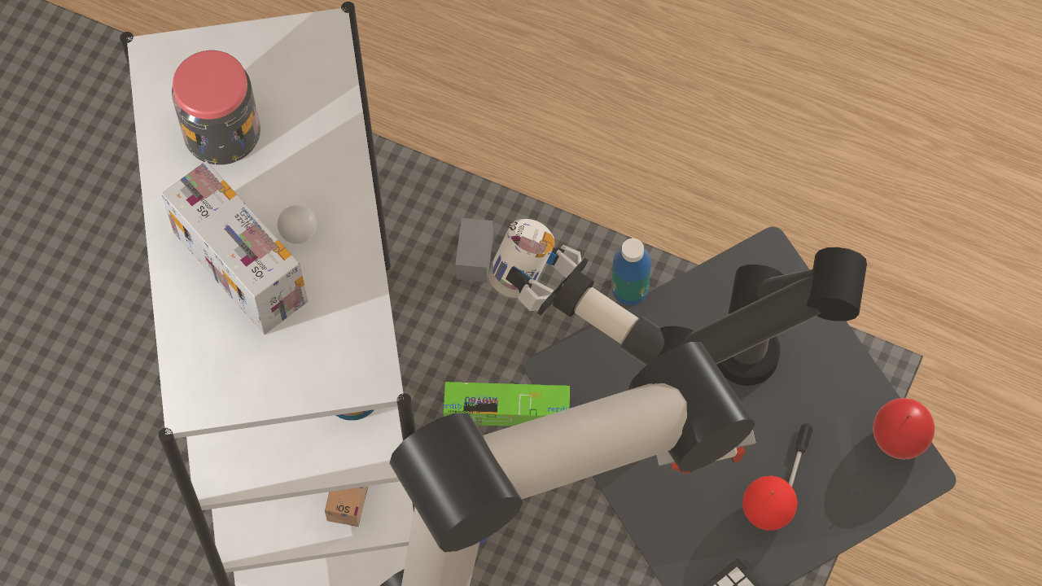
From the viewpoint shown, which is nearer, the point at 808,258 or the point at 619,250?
the point at 619,250

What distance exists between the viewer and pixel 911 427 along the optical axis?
327.5 centimetres

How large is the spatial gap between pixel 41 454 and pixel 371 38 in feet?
4.50

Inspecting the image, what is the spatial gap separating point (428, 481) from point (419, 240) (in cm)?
88.8

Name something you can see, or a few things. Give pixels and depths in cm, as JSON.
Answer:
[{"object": "jar", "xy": [521, 254], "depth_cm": 321.3}, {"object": "bottle", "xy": [631, 273], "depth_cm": 335.0}]

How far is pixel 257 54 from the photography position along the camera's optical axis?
2.82 m

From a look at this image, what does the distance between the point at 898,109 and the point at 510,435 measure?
6.222ft

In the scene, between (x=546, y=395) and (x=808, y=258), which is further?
(x=808, y=258)

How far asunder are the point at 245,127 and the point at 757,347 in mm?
904

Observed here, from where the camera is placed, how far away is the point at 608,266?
3.47 metres

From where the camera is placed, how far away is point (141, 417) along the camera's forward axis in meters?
3.38

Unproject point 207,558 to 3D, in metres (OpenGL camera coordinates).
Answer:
(-0.379, -0.322, -2.972)

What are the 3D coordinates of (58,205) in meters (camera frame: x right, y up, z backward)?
(-0.663, 0.125, -3.517)

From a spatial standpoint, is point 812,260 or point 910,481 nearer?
point 910,481

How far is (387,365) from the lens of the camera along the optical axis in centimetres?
265.1

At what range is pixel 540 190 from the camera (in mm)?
4347

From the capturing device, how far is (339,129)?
2.77 m

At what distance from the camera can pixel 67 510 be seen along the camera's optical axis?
3.32 meters
